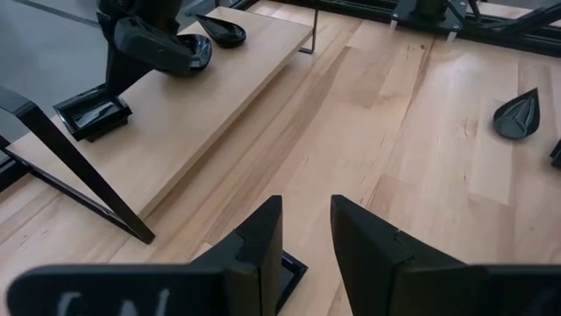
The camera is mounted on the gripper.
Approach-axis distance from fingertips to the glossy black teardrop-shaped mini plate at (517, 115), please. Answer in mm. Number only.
275

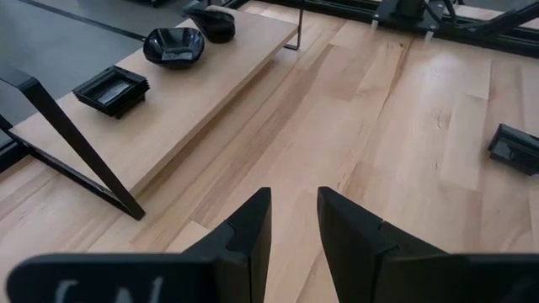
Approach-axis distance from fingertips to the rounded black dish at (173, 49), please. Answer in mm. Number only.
320

